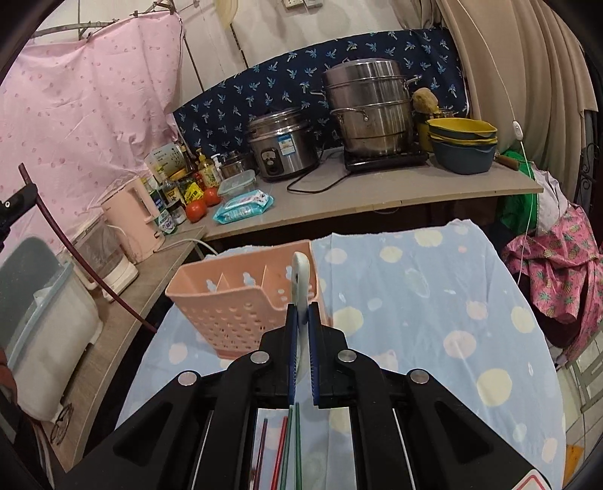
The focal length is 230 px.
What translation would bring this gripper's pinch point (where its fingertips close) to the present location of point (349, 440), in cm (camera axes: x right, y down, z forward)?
(5.0, 16.9, 6.3)

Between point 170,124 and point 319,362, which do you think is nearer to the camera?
point 319,362

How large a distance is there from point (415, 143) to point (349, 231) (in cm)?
42.5

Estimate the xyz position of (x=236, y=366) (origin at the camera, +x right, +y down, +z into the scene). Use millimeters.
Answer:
(-22, 38, 70)

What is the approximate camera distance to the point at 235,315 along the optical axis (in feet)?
0.84

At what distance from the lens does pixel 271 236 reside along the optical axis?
0.65 metres

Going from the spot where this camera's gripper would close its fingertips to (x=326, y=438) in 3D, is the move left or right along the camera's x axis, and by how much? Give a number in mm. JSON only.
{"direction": "right", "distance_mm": 25}

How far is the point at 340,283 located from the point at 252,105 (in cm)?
96.2

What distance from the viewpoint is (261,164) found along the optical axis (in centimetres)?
83.0

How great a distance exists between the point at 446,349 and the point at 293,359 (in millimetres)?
262

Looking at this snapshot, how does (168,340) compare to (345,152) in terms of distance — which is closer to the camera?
(168,340)

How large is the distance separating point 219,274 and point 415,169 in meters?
0.65

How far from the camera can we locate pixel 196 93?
96.8 cm

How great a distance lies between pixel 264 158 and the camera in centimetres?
80.0

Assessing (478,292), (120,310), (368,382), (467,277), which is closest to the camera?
(368,382)

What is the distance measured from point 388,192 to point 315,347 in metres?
0.56

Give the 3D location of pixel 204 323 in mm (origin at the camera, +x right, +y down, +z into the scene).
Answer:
(-128, 91, 275)

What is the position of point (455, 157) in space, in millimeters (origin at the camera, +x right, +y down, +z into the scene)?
(432, -271, 519)

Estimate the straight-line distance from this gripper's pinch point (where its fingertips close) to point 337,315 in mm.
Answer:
226

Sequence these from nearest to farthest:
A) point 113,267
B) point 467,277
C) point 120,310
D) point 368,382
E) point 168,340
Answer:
point 368,382, point 467,277, point 168,340, point 120,310, point 113,267

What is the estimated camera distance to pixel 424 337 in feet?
0.87

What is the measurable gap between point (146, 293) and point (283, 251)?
16.15 inches

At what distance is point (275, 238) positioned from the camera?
25.58 inches

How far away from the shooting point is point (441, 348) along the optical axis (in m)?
0.24

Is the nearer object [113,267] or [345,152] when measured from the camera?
[113,267]

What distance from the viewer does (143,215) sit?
60.0 cm

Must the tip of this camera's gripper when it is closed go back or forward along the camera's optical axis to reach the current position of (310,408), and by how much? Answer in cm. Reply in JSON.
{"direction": "forward", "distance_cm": 10.7}
